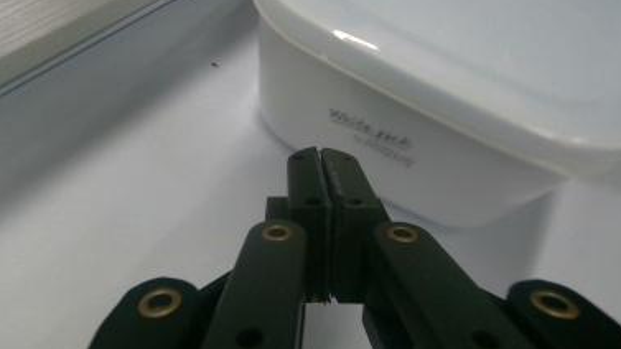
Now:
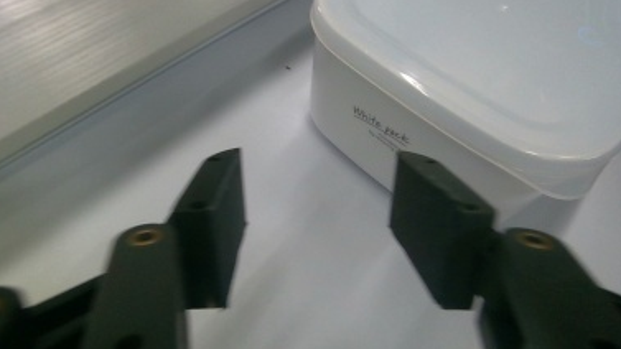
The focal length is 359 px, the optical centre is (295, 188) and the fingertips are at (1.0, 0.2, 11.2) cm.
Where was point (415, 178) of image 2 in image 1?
[371, 254]
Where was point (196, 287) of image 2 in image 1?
out of view
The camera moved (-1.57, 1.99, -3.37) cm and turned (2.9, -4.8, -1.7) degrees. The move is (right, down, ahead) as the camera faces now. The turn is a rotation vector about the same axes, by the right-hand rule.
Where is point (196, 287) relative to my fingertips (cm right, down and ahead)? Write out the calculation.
In image 1: out of view, so can't triangulate
Estimated depth ≈ 8.3 cm
Right of the camera = (x − centre x) × depth ÷ focal length = (196 − 295) × 8.3 ÷ 359 = -2.3 cm
Down from the camera = (y − centre y) × depth ÷ focal length = (287 − 188) × 8.3 ÷ 359 = 2.3 cm
Offset = (right, down, depth) − fingertips = (-2.3, 2.3, 8.3) − (1.0, 0.2, 11.2) = (-3.3, 2.1, -2.9) cm
If I closed now, would that point be between the fingertips? maybe
